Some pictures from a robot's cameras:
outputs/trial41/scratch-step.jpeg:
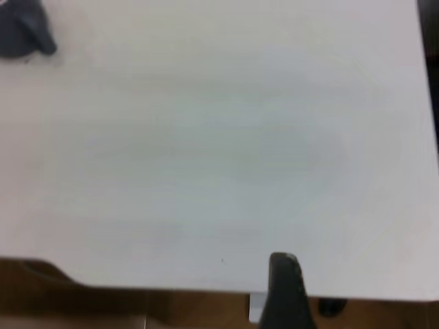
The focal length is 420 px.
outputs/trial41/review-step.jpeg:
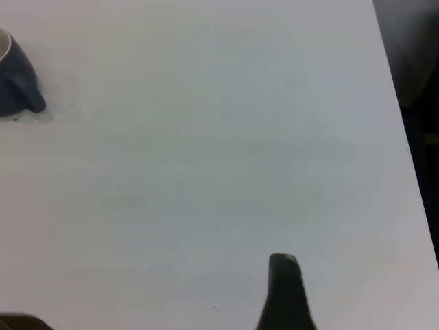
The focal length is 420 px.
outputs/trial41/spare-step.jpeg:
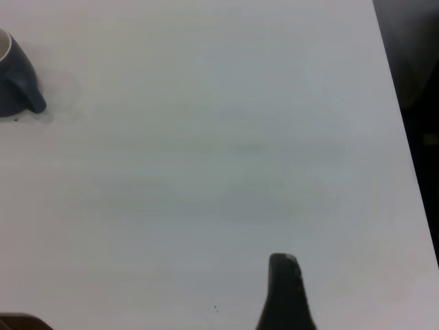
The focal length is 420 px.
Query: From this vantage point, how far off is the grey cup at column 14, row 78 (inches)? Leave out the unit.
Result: 19.5
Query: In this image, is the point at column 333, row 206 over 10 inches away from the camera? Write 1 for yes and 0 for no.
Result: 1
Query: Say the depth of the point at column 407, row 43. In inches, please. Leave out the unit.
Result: 38.2
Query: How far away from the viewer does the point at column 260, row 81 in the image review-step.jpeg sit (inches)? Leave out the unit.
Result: 23.3
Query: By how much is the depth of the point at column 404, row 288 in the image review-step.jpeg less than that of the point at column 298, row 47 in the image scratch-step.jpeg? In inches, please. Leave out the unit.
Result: 3.7
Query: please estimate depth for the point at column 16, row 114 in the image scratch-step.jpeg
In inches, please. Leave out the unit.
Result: 20.1
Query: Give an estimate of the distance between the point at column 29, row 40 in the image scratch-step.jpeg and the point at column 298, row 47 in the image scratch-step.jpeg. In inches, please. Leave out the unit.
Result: 13.3
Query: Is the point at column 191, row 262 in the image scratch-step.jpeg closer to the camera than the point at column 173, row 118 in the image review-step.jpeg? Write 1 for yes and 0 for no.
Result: 1
